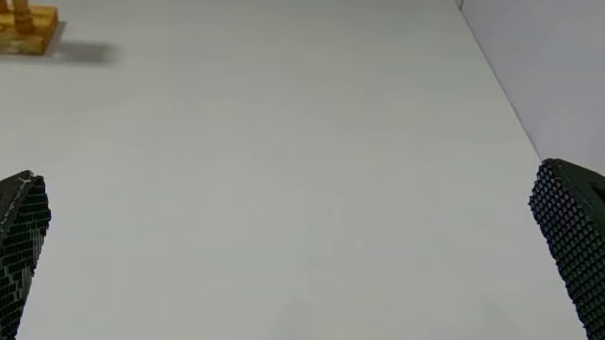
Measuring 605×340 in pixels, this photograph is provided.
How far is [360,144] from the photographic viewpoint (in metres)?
0.494

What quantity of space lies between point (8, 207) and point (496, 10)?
57.6 centimetres

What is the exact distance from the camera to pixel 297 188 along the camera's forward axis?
44.2cm

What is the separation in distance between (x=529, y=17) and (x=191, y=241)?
33.9 centimetres

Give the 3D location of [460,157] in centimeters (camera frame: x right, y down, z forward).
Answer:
(11.5, -0.8, 50.0)

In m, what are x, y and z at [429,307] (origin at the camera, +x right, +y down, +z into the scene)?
(0.071, 0.079, 0.374)

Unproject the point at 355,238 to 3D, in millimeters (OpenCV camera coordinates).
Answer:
(32, 44, 412)

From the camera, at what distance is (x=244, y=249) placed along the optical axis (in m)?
0.389

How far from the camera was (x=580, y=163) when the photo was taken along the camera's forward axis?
1.529ft

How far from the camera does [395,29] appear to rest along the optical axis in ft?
2.134

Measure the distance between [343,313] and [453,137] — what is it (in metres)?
0.211

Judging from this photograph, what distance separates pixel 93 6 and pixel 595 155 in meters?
0.444

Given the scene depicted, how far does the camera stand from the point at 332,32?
63.0 cm

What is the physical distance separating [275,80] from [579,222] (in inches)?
17.74

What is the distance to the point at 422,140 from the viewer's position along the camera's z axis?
51.0 centimetres

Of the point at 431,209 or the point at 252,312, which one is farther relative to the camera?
the point at 431,209

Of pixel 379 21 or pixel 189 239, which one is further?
pixel 379 21

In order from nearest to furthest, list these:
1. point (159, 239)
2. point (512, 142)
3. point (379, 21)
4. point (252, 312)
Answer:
point (252, 312), point (159, 239), point (512, 142), point (379, 21)

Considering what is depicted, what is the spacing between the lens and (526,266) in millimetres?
413

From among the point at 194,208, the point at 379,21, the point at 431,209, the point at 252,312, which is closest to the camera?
the point at 252,312

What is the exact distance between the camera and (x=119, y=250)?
0.373 meters

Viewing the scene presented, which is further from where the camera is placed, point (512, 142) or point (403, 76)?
point (403, 76)

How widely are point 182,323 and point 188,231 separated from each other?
0.072 m
